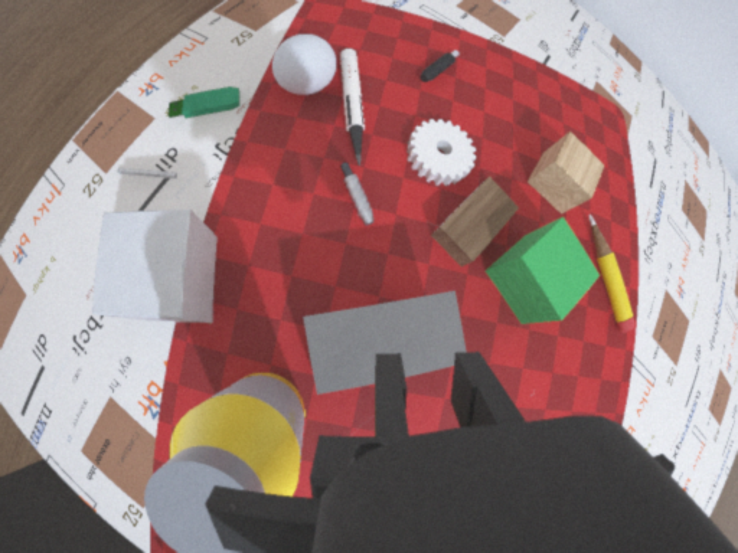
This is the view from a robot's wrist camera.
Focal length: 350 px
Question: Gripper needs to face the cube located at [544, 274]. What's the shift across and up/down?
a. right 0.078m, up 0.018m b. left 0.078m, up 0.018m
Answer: a

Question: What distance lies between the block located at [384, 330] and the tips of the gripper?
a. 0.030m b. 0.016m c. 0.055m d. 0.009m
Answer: c

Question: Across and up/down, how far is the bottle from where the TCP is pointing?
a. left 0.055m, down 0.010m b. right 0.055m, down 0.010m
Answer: a

